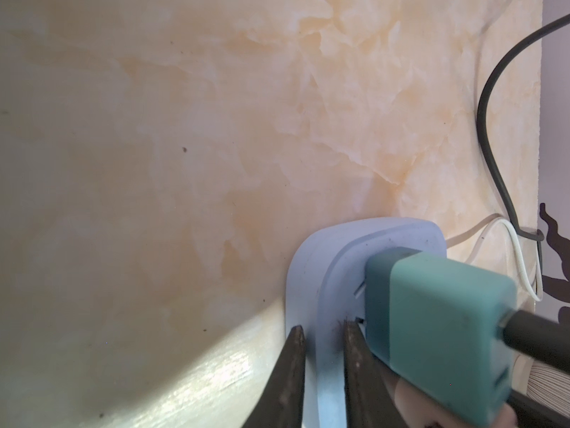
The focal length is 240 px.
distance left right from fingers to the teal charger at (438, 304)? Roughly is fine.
Approximately 4 cm to the right.

